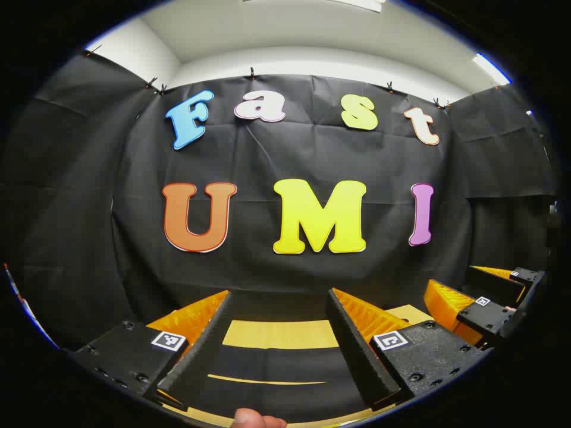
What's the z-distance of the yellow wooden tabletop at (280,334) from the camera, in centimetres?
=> It's 55.8 cm away.
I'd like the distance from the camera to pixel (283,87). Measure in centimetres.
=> 75.3 cm.
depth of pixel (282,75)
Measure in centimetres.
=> The depth is 74.7 cm.
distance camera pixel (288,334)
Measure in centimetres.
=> Pixel (288,334) sits about 56.0 cm away.
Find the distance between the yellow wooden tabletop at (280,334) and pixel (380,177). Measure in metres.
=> Roughly 0.793 m.
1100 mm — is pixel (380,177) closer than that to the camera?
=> yes
